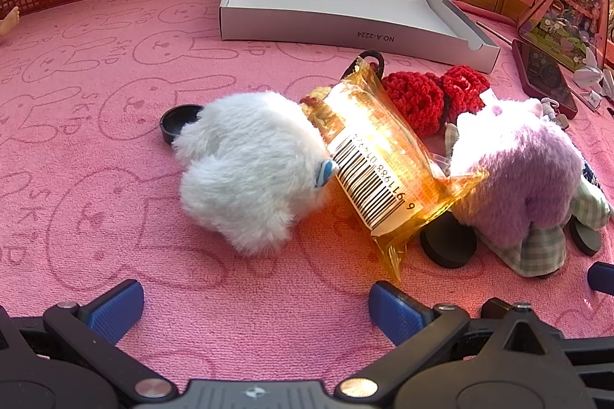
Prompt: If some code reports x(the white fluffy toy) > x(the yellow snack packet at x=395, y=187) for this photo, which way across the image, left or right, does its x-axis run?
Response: Left

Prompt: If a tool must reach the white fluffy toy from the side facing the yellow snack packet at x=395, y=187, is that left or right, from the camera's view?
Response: Right

